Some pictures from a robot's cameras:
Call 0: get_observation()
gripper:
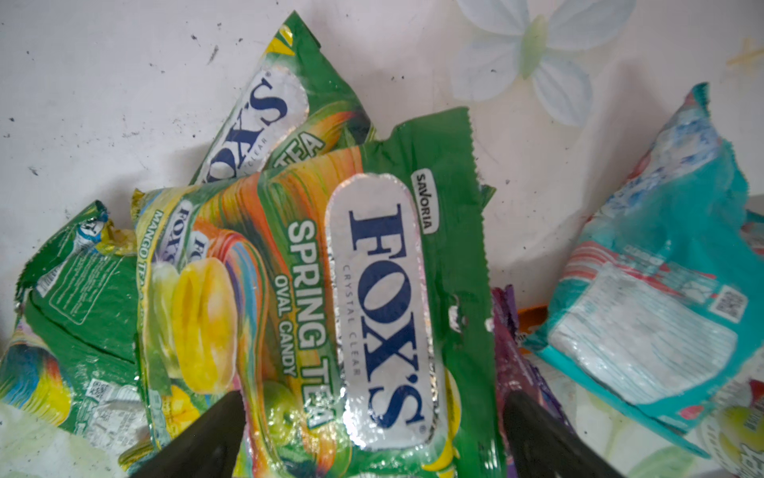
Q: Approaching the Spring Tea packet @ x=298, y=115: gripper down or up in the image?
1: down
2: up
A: 2: up
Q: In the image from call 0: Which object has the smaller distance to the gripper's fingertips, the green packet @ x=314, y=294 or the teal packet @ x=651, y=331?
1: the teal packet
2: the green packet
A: 2: the green packet
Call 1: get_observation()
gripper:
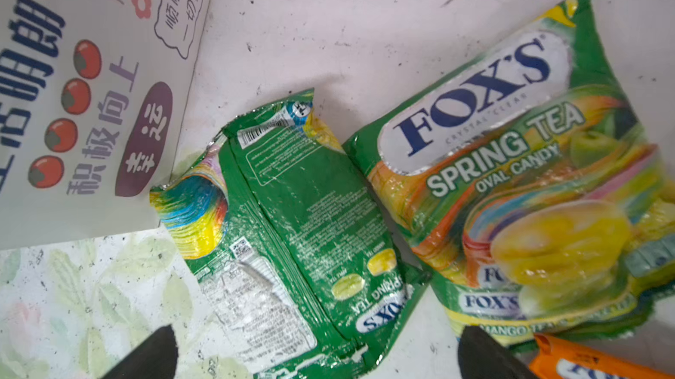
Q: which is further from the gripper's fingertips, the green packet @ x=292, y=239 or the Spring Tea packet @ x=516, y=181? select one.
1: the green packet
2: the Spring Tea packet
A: 2: the Spring Tea packet
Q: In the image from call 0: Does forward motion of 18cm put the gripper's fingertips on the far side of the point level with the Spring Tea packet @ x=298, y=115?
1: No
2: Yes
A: 2: Yes
